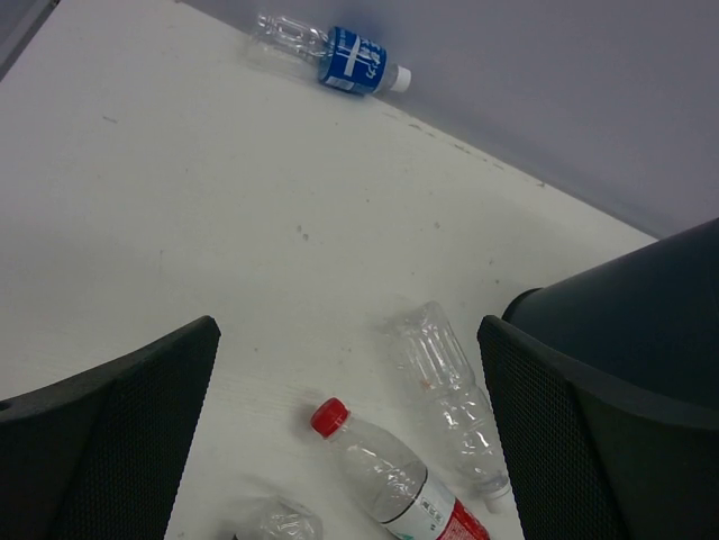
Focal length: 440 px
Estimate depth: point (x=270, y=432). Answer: 38.5cm.
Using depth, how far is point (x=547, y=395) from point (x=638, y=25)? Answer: 57.7cm.
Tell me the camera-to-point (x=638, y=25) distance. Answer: 49.7cm.
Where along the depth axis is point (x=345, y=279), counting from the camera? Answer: 47.3cm.
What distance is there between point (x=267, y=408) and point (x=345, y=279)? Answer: 15.5cm.
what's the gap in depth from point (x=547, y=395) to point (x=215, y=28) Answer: 42.3cm.
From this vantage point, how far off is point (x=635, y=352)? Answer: 37.7cm.
